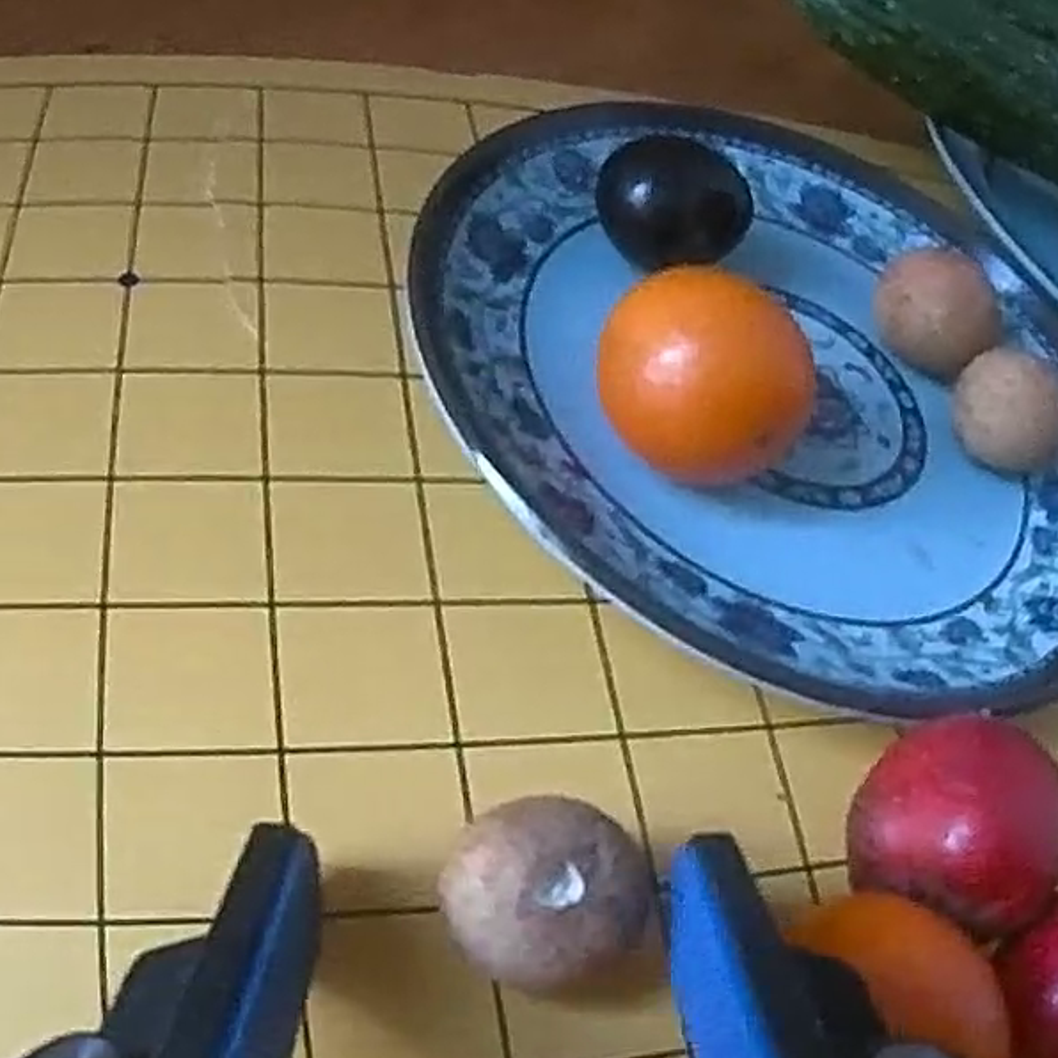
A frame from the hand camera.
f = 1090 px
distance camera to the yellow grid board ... 0.149 meters
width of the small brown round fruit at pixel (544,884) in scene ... 0.023 meters
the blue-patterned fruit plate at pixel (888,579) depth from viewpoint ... 0.174 meters
